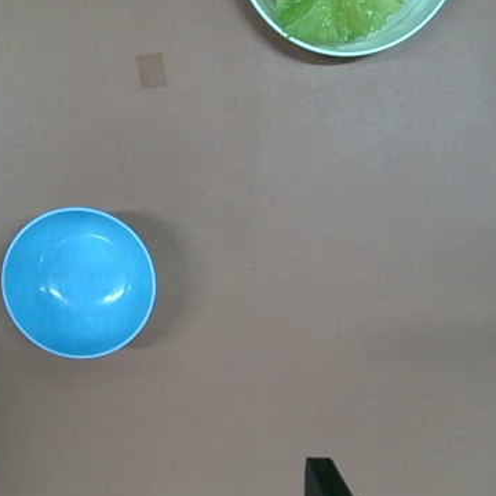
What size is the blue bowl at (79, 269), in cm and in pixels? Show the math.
True span ~ 13.7 cm
Edge pixels: (2, 282), (155, 282)
Span in the image = 155 - 2 = 153 px
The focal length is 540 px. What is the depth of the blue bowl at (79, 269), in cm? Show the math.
Depth = focal length * true span / span in the image = 540 * 13.7 / 153 = 48.4 cm
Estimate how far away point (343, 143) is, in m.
0.49
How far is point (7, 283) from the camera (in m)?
0.48
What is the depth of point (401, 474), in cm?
54.8
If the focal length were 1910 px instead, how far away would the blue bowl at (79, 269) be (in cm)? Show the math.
Depth = focal length * true span / span in the image = 1910 * 13.7 / 153 = 171.0 cm
